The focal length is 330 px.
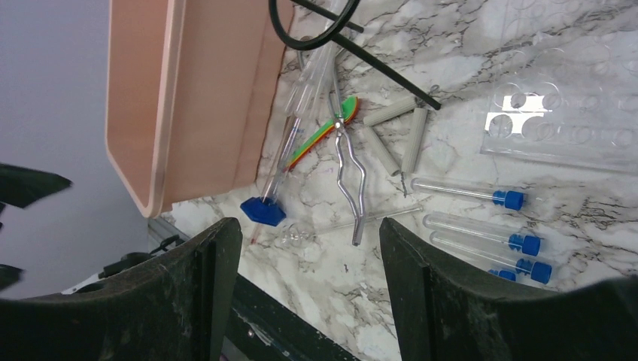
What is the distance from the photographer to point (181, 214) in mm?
663

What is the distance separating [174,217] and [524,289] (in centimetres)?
71.9

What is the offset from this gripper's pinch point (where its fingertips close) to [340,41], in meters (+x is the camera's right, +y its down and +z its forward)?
(0.016, -0.097, 0.032)

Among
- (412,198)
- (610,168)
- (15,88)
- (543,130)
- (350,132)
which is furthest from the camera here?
(15,88)

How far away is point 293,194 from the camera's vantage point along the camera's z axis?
40.4 cm

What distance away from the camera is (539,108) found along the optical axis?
0.215 metres

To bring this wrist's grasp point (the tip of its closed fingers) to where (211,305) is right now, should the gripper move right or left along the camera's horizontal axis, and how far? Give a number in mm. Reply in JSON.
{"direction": "left", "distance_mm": 31}

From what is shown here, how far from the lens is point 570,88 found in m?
0.202

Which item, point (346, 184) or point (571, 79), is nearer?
point (571, 79)

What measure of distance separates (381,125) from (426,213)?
0.296 feet

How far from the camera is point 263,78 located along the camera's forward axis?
1.275ft

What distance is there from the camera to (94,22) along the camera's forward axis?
2.171ft

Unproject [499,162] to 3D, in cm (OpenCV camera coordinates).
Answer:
(12.9, -1.5, 23.4)

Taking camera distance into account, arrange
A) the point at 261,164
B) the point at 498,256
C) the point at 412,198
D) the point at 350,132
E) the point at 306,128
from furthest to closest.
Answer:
1. the point at 261,164
2. the point at 306,128
3. the point at 350,132
4. the point at 412,198
5. the point at 498,256

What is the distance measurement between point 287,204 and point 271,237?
59 mm

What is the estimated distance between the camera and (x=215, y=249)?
0.372 ft

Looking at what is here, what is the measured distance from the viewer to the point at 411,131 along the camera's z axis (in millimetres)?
274

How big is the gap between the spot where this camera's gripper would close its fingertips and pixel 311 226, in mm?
237

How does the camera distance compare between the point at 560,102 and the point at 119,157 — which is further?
the point at 119,157

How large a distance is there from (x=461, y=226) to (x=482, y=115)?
0.281 feet

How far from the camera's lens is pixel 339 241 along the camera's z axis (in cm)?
35.3

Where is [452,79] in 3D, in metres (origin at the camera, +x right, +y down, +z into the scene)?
(0.103, -0.081, 0.255)

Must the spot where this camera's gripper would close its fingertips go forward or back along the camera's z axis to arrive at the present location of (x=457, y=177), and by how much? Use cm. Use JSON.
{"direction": "forward", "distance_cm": 10.8}

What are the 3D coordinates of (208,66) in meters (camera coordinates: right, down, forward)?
(-0.112, -0.116, 0.324)

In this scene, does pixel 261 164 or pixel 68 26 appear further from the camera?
pixel 68 26

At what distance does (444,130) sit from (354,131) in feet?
0.306

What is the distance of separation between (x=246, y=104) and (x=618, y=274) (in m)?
0.357
